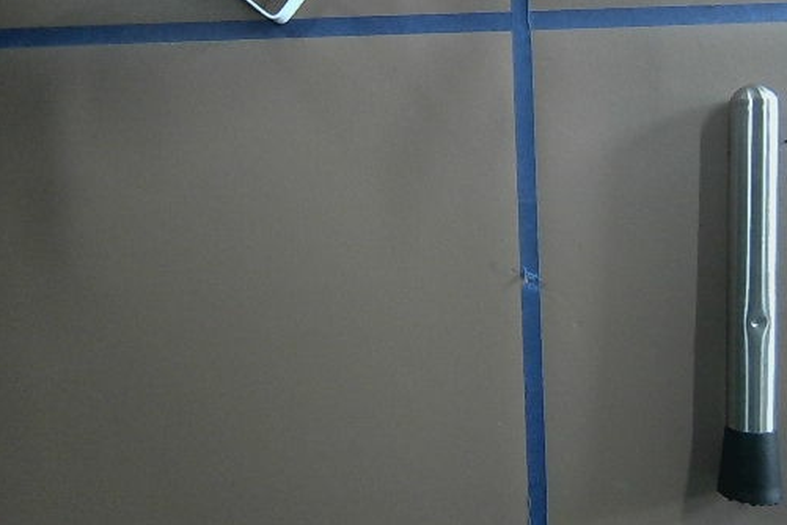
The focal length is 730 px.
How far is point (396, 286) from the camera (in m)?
0.380
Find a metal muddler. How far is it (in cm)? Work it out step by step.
Position in the image: (751, 455)
Opposite edges: (750, 87), (750, 503)
Apparent size = 503 - 87 = 416 px
True size ≈ 20.8 cm
Depth = focal length · true size / apparent size = 730 · 20.8 / 416 = 36.5 cm
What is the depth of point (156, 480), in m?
0.379
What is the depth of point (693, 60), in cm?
38.0
